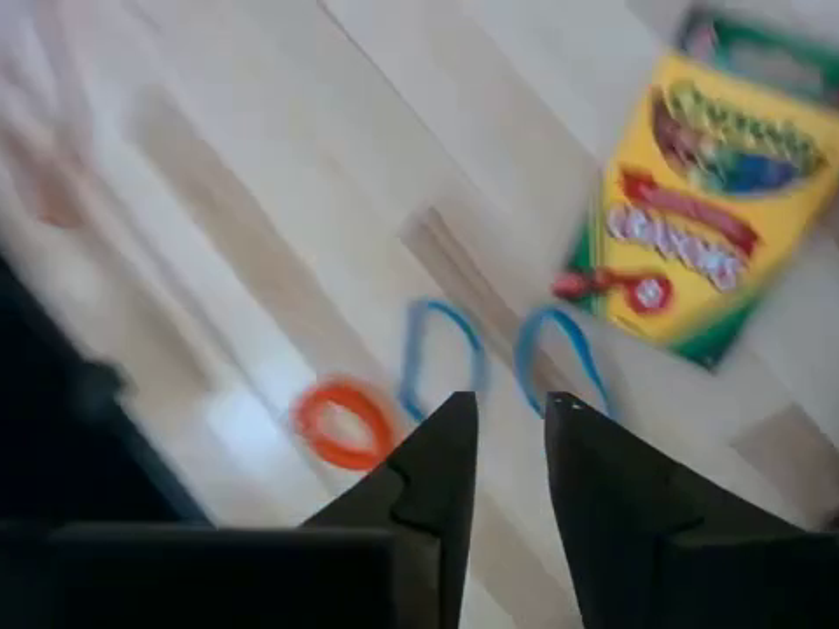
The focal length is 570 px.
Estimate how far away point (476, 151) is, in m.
0.24
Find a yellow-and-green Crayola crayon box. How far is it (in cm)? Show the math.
Location: (761, 102)
Edge pixels: (641, 338), (794, 38)
Size in pixels = sqrt((794 - 641)**2 + (338 - 38)**2) = 337 px
True size ~ 11.6 cm
Depth = focal length * true size / size in pixels = 570 * 11.6 / 337 = 19.6 cm
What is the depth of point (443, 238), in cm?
25.6
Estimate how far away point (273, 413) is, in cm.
32.0
